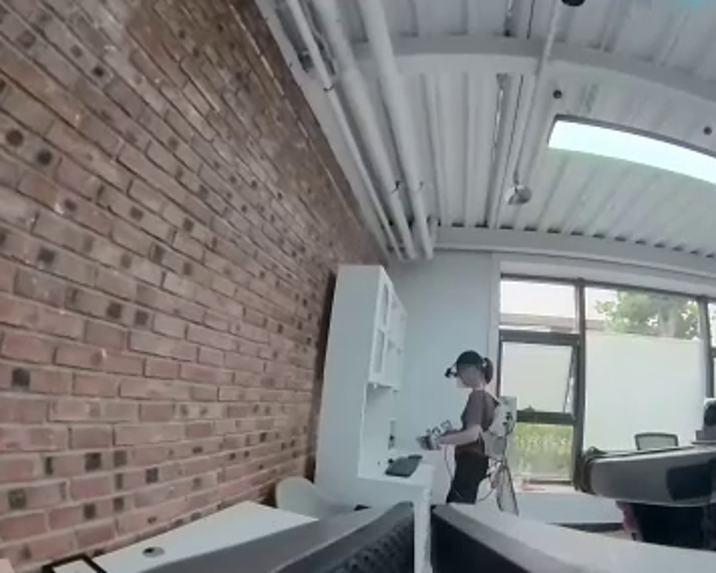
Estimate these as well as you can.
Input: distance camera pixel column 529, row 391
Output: roughly 2.53 meters
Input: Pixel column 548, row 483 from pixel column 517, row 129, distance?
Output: roughly 2.98 meters
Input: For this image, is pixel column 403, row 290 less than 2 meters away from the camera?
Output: no
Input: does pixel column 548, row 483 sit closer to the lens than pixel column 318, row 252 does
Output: no
